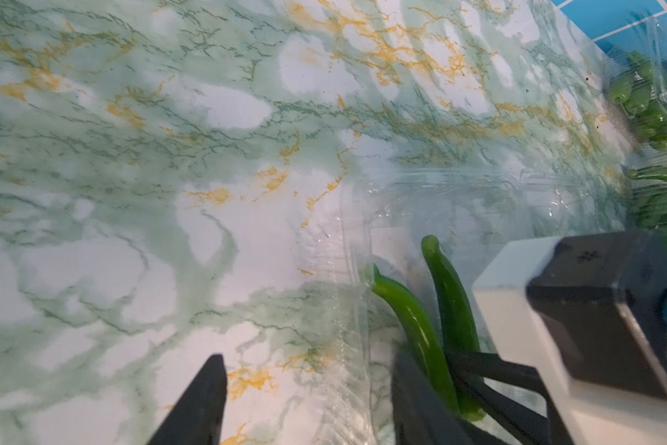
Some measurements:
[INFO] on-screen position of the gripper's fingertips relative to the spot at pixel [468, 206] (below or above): below
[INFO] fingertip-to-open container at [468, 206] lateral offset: right: 128 millimetres
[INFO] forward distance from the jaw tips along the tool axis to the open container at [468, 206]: 175 millimetres
